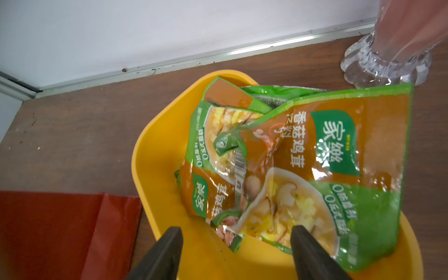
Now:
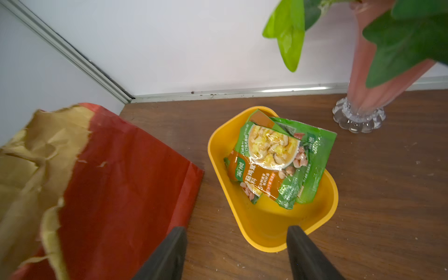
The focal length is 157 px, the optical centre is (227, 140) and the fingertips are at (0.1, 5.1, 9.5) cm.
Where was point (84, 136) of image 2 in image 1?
out of view
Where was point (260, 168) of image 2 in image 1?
[236, 190]
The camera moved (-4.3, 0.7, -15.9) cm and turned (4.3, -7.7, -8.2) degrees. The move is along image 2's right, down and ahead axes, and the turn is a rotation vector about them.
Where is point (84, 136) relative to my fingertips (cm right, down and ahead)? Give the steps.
Same point in image 1: out of view, so can't triangulate
Estimated depth ≈ 16.7 cm
Right of the camera = (x − centre x) × depth / focal length = (84 − 227) × 16.7 / 157 = -15.2 cm
Down from the camera = (y − centre y) × depth / focal length = (136 − 140) × 16.7 / 157 = -0.4 cm
Offset = (right, down, depth) − fingertips = (-15.2, -0.4, 16.7) − (0.1, 5.1, 9.5) = (-15.3, -5.5, 7.2) cm
Is that point where the fingertips would close? no
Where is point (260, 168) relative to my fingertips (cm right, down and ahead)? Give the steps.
Same point in image 1: (236, 190)
Lens distortion: small
Without the rotation = (236, 190) rotated by (-4.3, 7.7, 8.2) degrees = (249, 206)
Disparity in y = 206 − 168 = 38 px
Pixels from centre = 206 − 140 = 66 px
Depth = (focal length × move down − pixels from centre × move ahead) / disparity = (157 × 0.7 − 66 × (-15.9)) / 38 = (109.9 − (-1049.4)) / 38 = 1159.3 / 38 = 30.5 cm
Right of the camera ≈ 6.3 cm
Down from the camera ≈ 5.1 cm
Offset = (right, down, depth) − fingertips = (6.3, 5.1, 30.5) − (0.1, 5.1, 9.5) = (6.2, 0.0, 21.0) cm
Is that point where the fingertips would close? no
